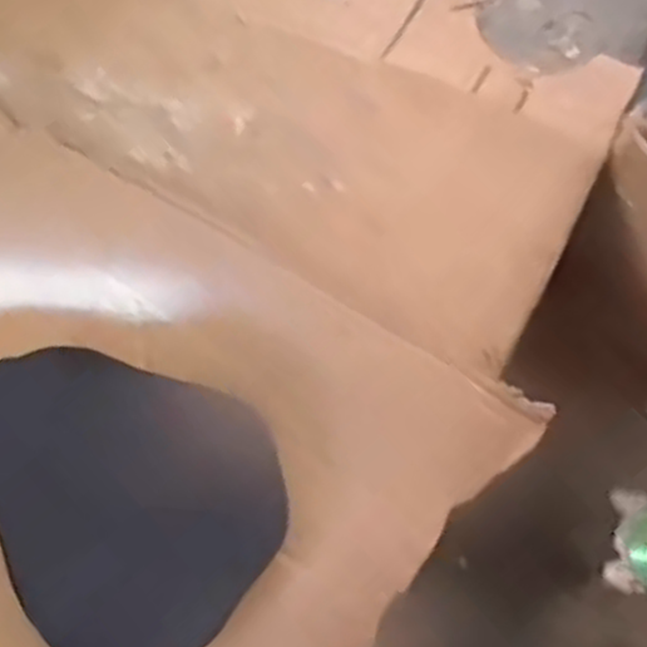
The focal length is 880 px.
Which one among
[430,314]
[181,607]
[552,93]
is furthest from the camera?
[552,93]

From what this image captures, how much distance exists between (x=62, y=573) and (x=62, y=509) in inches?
2.02

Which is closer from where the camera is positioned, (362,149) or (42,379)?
(42,379)

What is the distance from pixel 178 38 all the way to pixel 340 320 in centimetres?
37.7

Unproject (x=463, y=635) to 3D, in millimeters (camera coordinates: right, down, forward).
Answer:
(208, 470, 1381)

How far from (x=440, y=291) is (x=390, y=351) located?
0.262ft

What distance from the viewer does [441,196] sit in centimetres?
81.4

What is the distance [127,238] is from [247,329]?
0.153 meters

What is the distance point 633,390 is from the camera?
3.503 feet

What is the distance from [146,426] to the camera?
0.742 m

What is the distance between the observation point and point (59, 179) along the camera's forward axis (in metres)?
0.838

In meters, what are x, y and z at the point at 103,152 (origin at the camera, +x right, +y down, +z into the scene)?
(-0.217, -0.169, 0.847)

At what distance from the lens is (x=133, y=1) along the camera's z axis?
3.096 feet

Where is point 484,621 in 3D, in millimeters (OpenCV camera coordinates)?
(240, 447, 1377)

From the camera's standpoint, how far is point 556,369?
1114 mm

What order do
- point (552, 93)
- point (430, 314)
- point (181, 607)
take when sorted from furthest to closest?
point (552, 93) → point (430, 314) → point (181, 607)

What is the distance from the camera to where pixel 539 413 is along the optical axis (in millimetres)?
747

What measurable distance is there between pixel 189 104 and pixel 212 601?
474mm

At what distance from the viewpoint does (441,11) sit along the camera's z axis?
926mm

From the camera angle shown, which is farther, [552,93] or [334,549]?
[552,93]

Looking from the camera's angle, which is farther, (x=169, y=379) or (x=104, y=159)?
(x=104, y=159)

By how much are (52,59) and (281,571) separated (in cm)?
56.9

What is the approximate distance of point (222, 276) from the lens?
791 mm
